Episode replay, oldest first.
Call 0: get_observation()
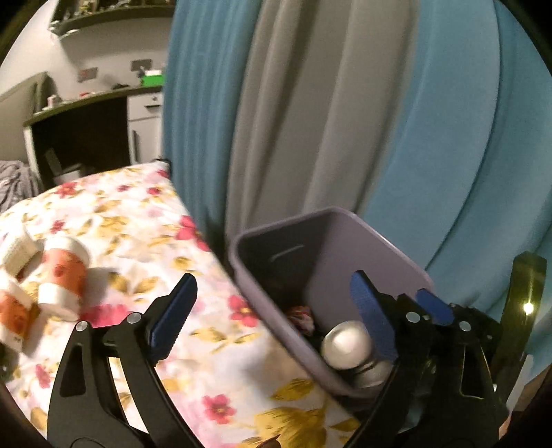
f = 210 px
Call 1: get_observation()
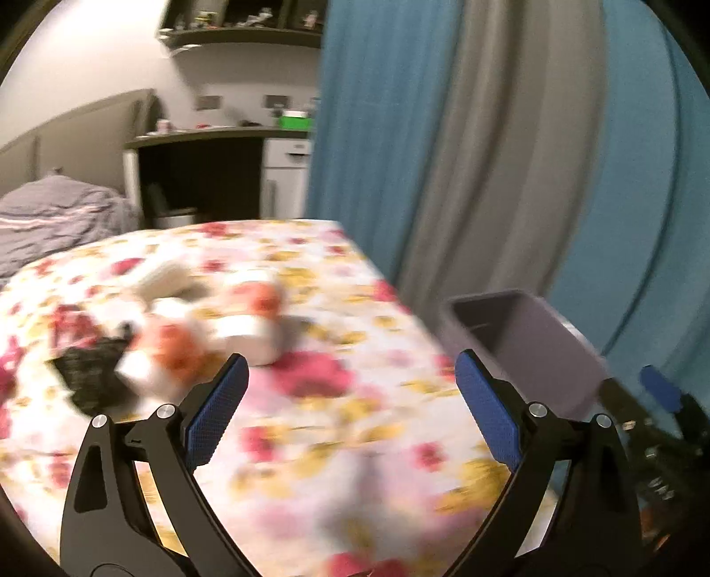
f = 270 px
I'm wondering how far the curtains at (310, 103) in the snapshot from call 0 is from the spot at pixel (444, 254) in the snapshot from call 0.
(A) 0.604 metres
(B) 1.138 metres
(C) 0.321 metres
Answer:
C
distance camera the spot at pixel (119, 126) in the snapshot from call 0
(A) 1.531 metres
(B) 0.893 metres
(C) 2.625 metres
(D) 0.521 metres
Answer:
B
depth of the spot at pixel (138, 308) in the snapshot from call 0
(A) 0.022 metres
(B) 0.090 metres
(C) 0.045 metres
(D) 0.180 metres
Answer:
D
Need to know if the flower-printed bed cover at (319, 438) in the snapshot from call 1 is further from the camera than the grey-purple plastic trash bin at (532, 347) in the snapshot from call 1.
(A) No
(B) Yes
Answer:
A
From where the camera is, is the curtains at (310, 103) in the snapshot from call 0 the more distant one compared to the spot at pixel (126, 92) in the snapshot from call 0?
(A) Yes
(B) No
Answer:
B
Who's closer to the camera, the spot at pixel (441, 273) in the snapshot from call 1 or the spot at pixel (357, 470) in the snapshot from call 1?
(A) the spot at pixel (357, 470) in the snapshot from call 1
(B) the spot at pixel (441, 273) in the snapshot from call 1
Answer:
A
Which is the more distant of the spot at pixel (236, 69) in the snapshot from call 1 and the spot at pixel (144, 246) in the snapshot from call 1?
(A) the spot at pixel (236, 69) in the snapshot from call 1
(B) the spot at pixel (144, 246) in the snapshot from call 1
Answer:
A
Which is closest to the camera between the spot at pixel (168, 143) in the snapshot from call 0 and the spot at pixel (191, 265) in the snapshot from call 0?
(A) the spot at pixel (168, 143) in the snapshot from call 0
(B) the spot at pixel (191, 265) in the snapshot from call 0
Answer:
B
